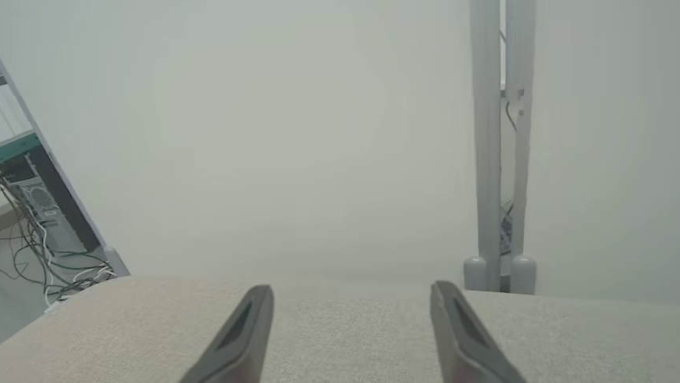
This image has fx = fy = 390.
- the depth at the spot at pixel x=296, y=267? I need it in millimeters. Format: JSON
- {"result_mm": 779}
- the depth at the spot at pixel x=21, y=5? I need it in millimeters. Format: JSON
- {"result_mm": 676}
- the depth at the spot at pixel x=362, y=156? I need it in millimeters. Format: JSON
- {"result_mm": 606}
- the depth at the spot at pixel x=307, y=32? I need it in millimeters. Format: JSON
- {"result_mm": 543}
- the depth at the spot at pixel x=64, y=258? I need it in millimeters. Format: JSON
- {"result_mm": 1301}
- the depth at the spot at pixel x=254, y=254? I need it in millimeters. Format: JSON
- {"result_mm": 804}
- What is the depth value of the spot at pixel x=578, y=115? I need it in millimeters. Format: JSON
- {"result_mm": 458}
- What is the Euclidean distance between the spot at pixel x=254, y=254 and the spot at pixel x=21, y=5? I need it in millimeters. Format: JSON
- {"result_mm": 594}
